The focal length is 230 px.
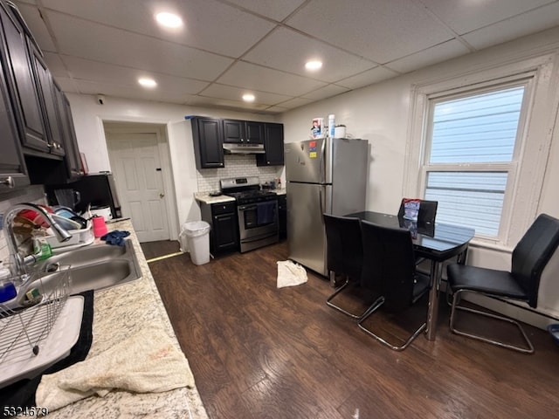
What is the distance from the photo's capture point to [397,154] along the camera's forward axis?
2730 mm

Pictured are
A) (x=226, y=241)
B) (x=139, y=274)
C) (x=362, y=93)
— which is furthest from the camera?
(x=226, y=241)

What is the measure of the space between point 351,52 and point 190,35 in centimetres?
132

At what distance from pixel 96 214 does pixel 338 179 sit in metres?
2.67

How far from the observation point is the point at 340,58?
2127mm

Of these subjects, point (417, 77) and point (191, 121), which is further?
point (191, 121)

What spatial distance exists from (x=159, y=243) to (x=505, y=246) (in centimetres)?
474

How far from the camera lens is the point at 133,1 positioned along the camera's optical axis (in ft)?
4.29

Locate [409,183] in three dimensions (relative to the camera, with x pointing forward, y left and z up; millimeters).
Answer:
(2676, -1505, 299)

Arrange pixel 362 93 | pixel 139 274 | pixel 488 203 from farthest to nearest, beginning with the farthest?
pixel 362 93, pixel 488 203, pixel 139 274

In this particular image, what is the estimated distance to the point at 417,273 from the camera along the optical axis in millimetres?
2090

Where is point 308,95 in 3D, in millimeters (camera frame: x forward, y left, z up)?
(3283, -417, 1623)

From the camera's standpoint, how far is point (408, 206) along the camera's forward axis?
2346 mm

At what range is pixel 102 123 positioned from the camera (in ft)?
10.2

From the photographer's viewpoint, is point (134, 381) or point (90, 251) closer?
point (134, 381)

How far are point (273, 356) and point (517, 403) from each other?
1.51m

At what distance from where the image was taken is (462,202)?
7.77 ft

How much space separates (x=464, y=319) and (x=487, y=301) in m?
0.35

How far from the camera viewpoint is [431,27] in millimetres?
1656

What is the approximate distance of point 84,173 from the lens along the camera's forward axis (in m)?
2.70

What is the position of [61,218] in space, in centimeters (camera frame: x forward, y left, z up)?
(167, 158, -7)

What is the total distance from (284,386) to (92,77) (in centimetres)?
332

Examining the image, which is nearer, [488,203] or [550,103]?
[550,103]
